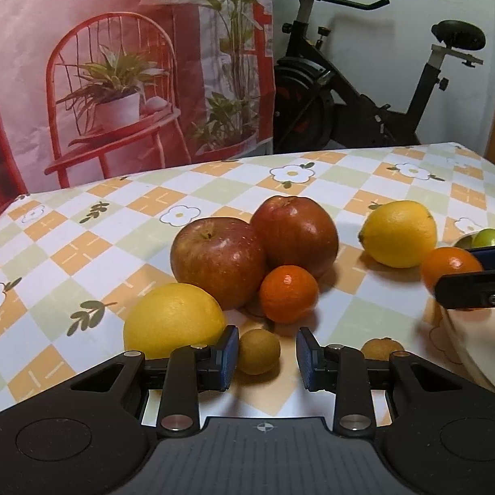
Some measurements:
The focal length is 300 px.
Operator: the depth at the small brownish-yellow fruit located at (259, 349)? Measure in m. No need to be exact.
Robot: 0.17 metres
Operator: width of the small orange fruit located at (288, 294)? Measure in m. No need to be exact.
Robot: 0.04 metres
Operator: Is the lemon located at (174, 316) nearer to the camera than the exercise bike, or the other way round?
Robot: the lemon
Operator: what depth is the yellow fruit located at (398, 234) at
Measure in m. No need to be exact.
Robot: 0.21 metres
